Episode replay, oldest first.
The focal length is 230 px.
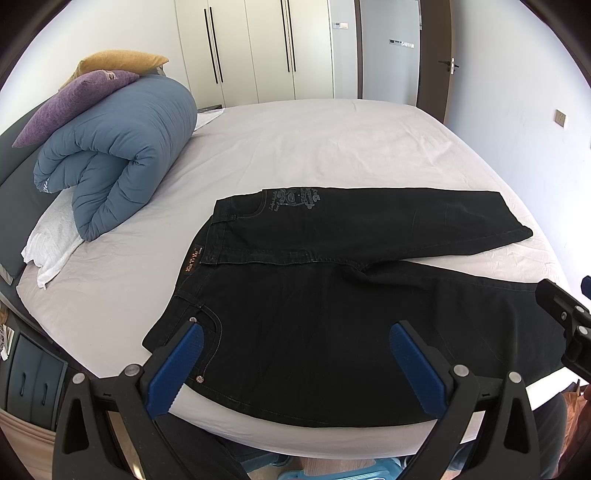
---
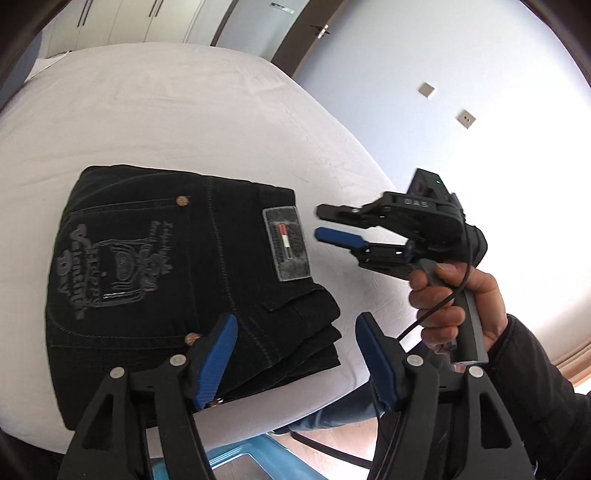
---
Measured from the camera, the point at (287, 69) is 71.0 inches away.
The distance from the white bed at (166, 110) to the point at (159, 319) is 15.9 inches.
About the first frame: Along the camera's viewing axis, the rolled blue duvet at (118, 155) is 19.0 inches out.
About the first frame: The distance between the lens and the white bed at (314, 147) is 27.4 inches.
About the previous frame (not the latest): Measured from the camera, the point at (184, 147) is 35.8 inches away.
